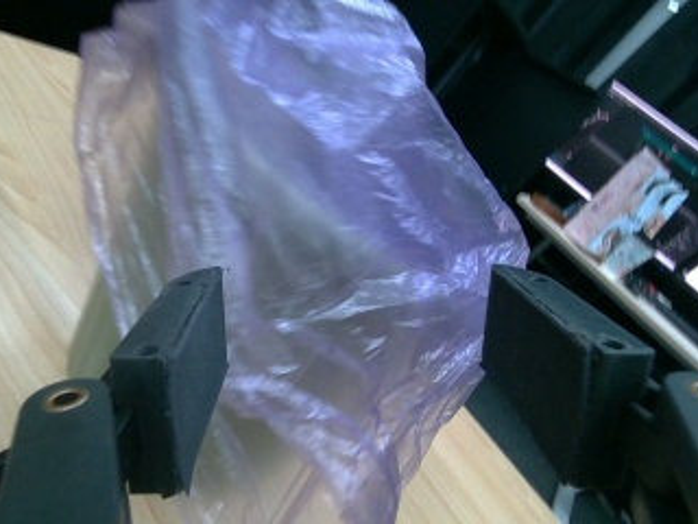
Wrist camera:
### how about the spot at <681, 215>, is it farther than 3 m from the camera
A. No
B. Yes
A. No

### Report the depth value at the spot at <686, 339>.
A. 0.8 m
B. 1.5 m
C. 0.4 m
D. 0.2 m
B. 1.5 m

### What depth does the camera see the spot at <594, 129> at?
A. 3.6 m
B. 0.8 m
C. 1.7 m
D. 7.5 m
C. 1.7 m

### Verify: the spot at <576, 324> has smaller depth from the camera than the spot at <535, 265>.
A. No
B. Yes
B. Yes

